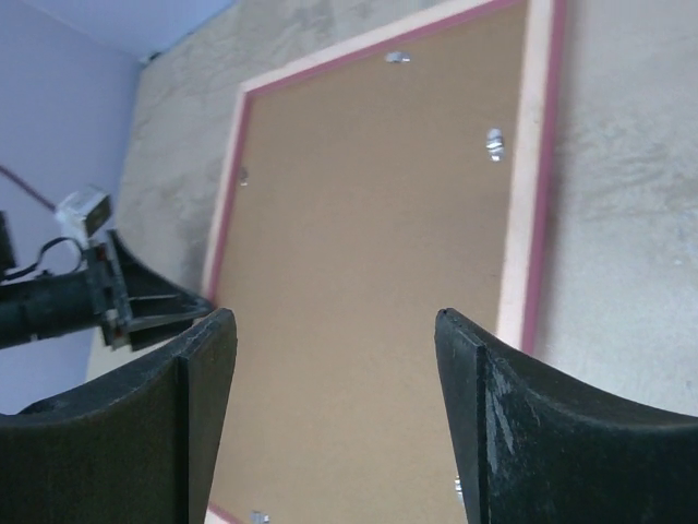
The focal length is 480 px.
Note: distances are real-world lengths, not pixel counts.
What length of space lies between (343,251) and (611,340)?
0.207 meters

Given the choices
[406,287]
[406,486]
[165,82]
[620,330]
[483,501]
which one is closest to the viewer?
[483,501]

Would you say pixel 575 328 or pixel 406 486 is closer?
pixel 575 328

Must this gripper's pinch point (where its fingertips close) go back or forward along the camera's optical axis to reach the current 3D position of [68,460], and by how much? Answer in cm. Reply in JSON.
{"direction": "back", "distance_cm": 9.4}

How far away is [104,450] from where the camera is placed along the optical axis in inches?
2.52

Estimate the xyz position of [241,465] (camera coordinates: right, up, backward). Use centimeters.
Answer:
(-9.6, -18.2, -41.7)

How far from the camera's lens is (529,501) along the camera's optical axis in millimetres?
77

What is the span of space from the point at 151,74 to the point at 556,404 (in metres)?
0.819

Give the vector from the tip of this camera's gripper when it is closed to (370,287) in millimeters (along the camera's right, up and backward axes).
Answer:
(20, -2, -214)

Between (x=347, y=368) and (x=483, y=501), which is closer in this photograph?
(x=483, y=501)

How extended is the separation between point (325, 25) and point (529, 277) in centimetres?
33.5

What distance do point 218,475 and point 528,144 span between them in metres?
0.385

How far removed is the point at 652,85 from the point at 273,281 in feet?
1.047

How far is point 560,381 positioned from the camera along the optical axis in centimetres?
9.0

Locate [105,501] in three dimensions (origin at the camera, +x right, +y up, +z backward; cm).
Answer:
(-3.5, -3.4, -6.5)

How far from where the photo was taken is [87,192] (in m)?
0.462

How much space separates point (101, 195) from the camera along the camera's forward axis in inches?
17.85

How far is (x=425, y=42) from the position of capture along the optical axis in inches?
14.92

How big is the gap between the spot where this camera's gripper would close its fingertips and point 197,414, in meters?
0.056

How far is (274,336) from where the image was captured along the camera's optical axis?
0.423 metres

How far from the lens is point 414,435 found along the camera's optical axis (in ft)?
1.025

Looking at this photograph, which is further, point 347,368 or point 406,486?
point 347,368

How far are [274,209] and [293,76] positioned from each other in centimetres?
13.8

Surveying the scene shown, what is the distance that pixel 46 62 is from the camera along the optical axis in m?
0.699

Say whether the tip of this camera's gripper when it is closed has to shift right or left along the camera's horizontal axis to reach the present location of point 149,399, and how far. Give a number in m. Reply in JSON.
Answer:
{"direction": "left", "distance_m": 0.030}

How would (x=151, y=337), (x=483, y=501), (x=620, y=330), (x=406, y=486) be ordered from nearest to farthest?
1. (x=483, y=501)
2. (x=620, y=330)
3. (x=406, y=486)
4. (x=151, y=337)

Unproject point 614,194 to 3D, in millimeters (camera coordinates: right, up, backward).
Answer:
(146, 37, -262)
